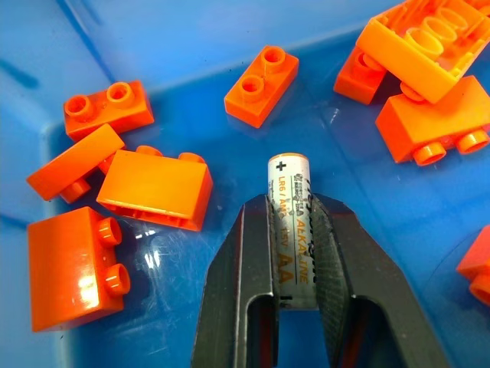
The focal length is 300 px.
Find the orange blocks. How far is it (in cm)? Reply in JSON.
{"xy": [157, 188], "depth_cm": 10.5}
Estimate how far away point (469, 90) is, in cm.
11.4
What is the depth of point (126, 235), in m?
0.115
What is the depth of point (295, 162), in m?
0.101
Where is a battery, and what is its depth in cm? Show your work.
Location: (293, 222)
Endpoints: (286, 153), (297, 310)
Span in pixels = √((297 − 286)² + (310 − 153)²) = 157 px
Actual span ≈ 4.9 cm
Distance from the camera = focal length × actual span / span in pixels = 300 × 4.9 / 157 = 9.4 cm
